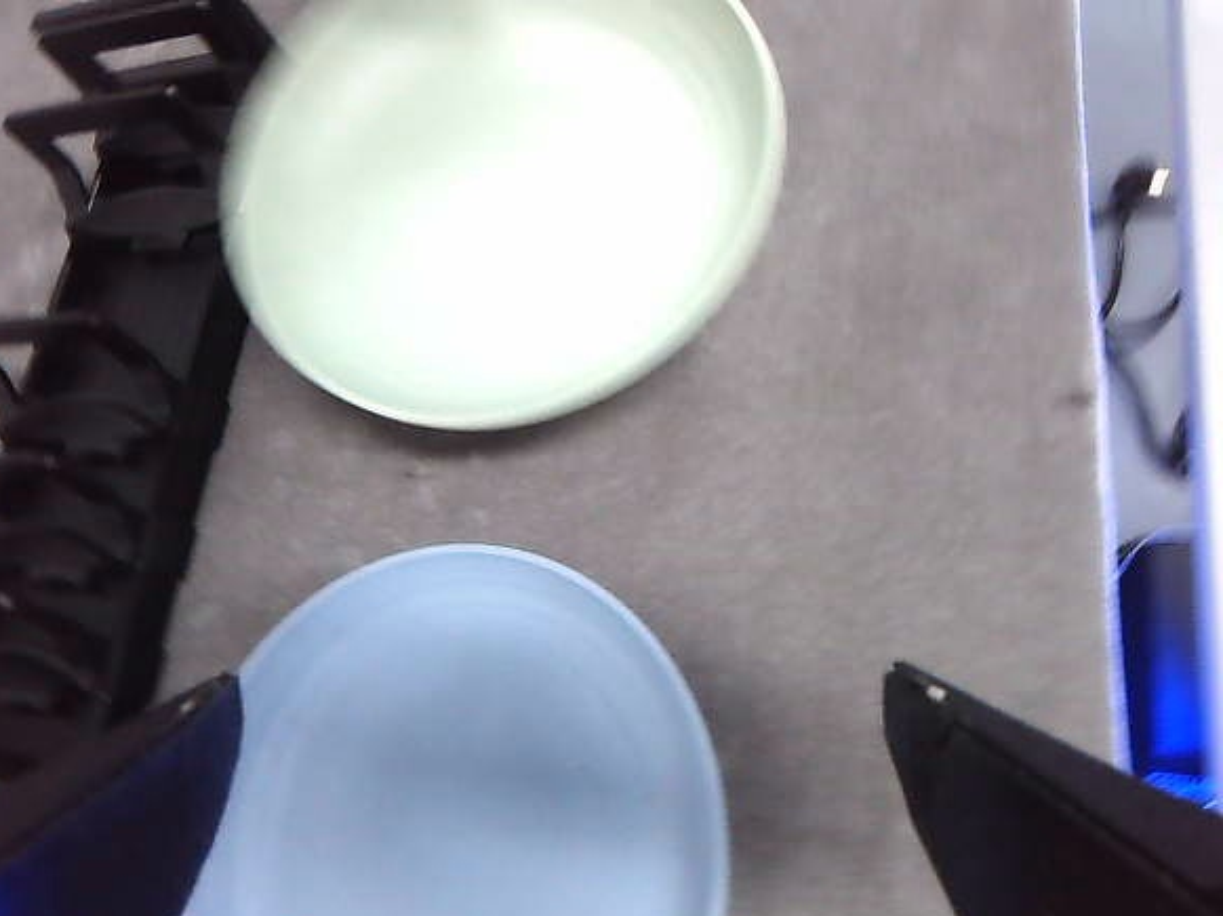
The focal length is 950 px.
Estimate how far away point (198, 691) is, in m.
0.12
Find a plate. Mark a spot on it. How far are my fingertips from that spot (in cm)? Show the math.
Where the fingertips would meet: pixel (572, 736), depth: about 12.3 cm
Plate: pixel (495, 201), depth: about 43.1 cm
Ahead = object depth - fingertip depth = 43.1 - 12.3 = 30.8 cm
Right of the fingertips: about -3.2 cm
Down from the fingertips: about -16.8 cm
Straight-line distance = sqrt(ahead^2 + right^2 + down^2) = sqrt(30.8^2 + (-3.2)^2 + (-16.8)^2) = 35.2 cm
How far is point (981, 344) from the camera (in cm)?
33.5
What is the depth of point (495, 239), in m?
0.42
